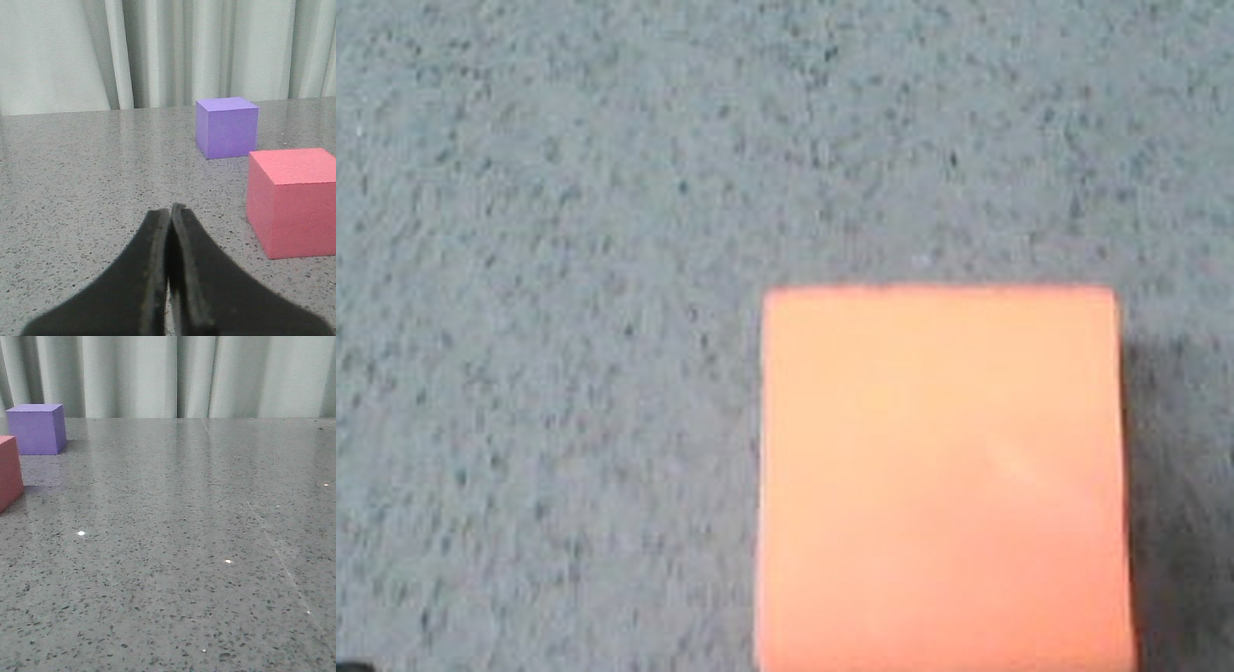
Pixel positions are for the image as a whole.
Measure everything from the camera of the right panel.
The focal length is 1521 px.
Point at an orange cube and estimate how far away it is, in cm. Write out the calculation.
Location: (941, 505)
Edges: (758, 512), (1127, 512)
Size in the image = 1127 - 758 = 369 px
Actual size ~ 5.8 cm
Depth = focal length * actual size / size in the image = 1521 * 5.8 / 369 = 23.9 cm
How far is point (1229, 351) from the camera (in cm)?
31.8
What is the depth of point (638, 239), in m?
0.332
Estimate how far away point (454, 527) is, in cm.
30.4
